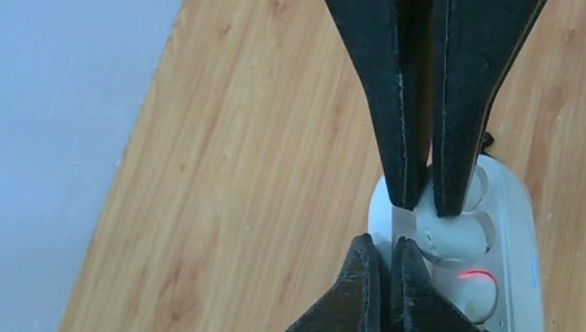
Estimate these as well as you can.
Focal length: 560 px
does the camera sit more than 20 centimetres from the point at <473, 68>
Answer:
nope
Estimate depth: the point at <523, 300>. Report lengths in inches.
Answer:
5.4
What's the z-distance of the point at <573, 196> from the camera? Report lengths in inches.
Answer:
13.1
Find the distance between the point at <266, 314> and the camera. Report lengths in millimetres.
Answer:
449
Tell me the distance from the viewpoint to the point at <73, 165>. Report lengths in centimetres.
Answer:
59.8
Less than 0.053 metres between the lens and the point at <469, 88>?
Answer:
nope
